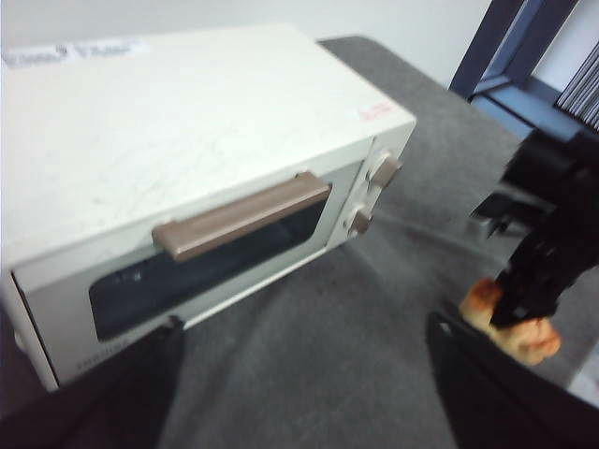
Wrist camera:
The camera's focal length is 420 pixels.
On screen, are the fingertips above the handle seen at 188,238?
No.
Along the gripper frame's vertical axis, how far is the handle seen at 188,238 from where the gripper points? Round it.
The gripper should go 0.03 meters down.
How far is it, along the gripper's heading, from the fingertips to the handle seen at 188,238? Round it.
0.14 meters along the approach axis.
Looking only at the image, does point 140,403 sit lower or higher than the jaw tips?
In the image, point 140,403 appears lower than the jaw tips.
